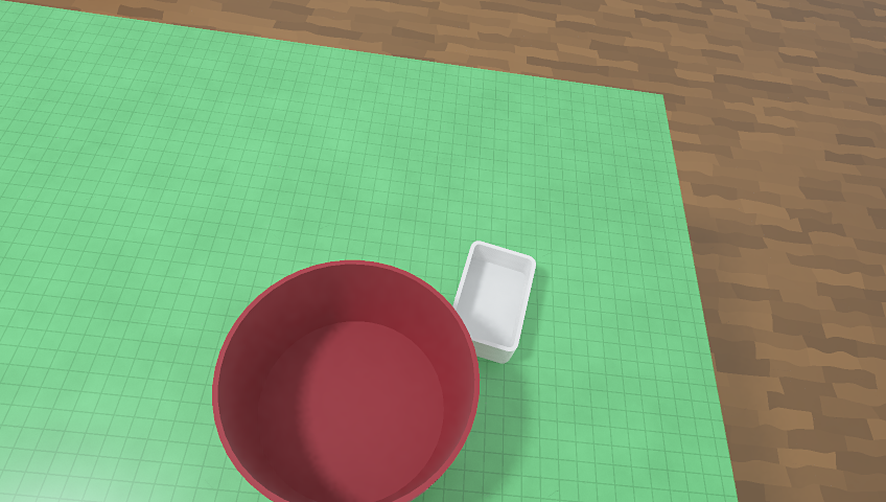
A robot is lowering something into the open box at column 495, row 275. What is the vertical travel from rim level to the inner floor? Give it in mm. 31
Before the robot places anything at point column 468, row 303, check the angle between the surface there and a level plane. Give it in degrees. 0
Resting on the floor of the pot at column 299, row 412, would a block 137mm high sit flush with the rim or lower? No
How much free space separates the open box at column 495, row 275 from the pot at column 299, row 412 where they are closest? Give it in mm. 14
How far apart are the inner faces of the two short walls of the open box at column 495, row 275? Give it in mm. 106
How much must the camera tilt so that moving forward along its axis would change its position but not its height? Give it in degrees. 59
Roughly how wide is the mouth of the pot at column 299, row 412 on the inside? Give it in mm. 203
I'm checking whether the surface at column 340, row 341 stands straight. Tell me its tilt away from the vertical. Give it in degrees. 90
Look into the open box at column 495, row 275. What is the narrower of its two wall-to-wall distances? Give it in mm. 65
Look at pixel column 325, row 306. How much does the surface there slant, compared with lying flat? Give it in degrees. 77
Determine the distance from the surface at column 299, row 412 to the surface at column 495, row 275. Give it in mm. 252
